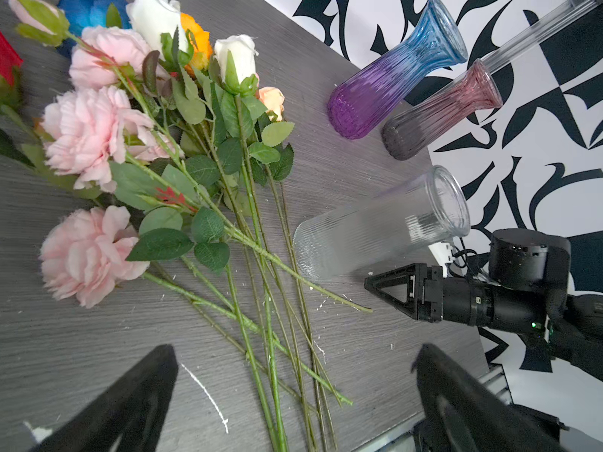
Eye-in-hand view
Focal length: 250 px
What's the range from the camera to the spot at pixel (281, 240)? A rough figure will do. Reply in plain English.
Around 36cm.
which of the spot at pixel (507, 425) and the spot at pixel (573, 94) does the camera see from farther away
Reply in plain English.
The spot at pixel (573, 94) is further away.
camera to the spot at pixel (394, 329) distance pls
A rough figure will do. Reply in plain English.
45cm.
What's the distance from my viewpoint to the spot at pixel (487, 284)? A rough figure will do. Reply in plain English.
Around 34cm.
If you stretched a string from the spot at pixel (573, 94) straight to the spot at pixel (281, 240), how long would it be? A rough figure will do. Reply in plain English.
roughly 77cm
